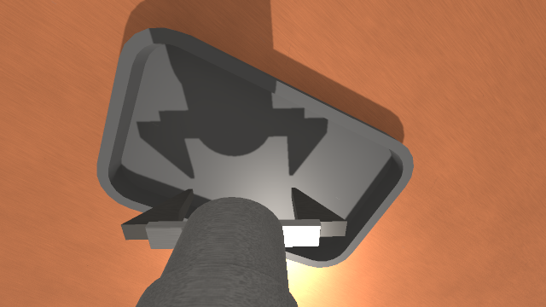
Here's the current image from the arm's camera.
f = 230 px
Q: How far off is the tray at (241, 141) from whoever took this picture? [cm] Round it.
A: Roughly 18 centimetres from the viewpoint.
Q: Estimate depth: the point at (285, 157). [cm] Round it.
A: The point at (285, 157) sits about 18 centimetres away.
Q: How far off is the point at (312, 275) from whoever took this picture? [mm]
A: It's 245 millimetres away.
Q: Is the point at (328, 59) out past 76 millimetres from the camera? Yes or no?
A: yes
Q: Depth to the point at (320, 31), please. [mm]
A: 153 millimetres from the camera.
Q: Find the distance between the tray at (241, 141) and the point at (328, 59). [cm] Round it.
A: Looks like 9 centimetres.
